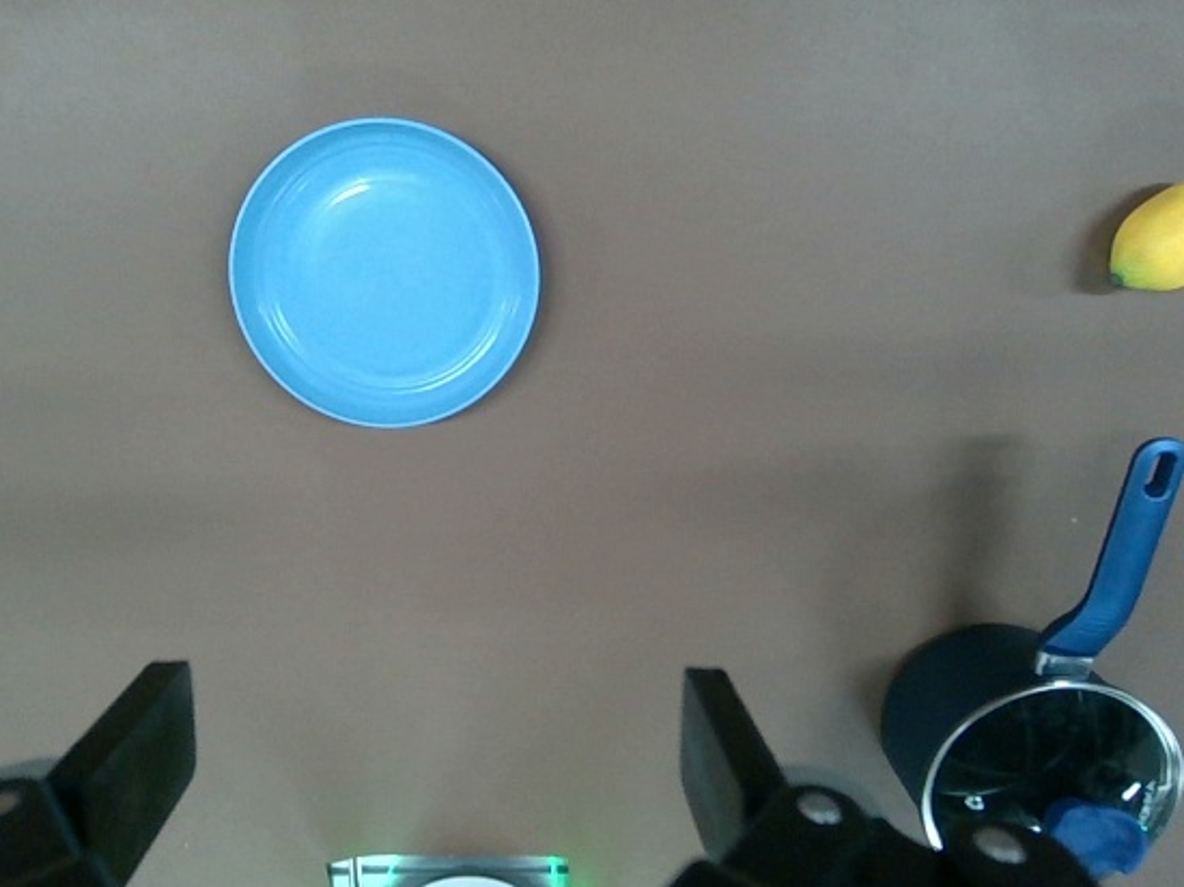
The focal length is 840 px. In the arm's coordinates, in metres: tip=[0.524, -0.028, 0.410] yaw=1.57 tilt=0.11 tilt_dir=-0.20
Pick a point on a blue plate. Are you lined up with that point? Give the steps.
Blue plate: pixel (386, 276)
Spot straight below the gripper: (491, 338)
Offset right in the image ≈ -0.069 m
Offset up in the image ≈ 0.042 m
Image right, in the arm's axes = (cos(yaw), sin(yaw)) = (cos(1.57), sin(1.57)) = (0.001, 1.000)
Image up, in the arm's axes = (-sin(yaw), cos(yaw)) = (-1.000, 0.001)
Move = offset right · image right + offset up · image up = -0.069 · (0.001, 1.000) + 0.042 · (-1.000, 0.001) = (-0.042, -0.069) m
Target = tip + move = (0.524, -0.028) + (-0.042, -0.069) = (0.482, -0.097) m
Distance to move = √((-0.042)² + (-0.069)²) = 0.081 m
Lined up (within 0.02 m)? 0.081 ≥ 0.02, so no
